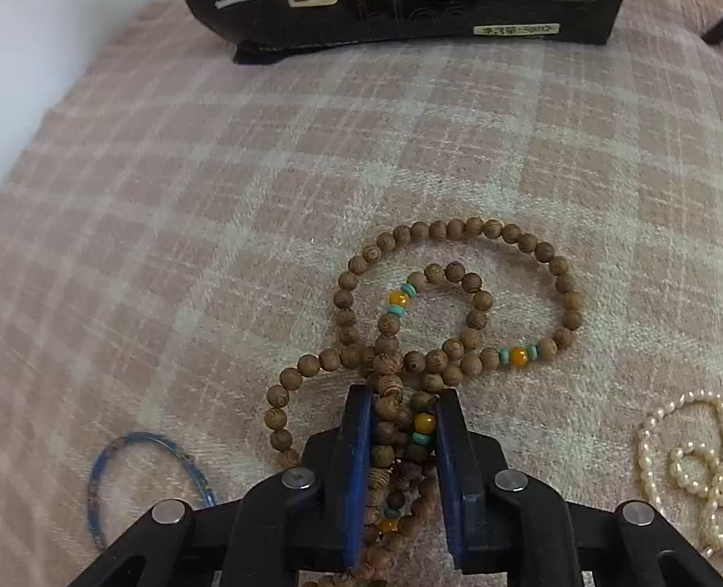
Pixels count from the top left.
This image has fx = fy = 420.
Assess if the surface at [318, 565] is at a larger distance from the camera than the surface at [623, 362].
No

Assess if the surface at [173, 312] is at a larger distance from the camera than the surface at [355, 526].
Yes

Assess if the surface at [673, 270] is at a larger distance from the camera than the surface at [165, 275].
No

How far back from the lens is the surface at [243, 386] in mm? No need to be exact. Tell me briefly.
139 millimetres or so.

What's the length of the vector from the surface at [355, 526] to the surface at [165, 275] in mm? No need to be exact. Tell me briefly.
approx 137 millimetres

